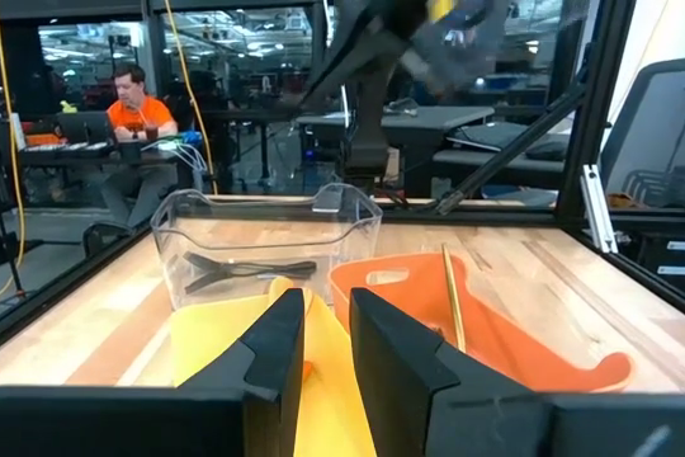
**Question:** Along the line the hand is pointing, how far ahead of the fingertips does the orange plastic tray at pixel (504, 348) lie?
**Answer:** About 0.201 metres, forward only.

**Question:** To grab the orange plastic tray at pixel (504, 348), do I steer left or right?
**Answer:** Easy: right.

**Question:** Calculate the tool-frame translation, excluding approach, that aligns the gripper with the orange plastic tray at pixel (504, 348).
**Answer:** You'd move 0.177 metres to the right and 0.159 metres down.

